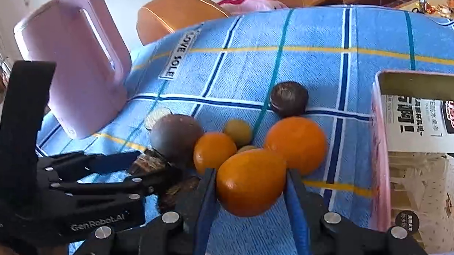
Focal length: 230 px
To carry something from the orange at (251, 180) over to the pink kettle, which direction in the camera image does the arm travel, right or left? left
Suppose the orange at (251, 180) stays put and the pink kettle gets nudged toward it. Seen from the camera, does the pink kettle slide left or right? right
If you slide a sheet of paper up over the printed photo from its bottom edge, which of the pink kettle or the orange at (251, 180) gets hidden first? the orange
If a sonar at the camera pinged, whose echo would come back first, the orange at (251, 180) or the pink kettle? the orange
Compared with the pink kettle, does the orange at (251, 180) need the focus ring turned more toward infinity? no
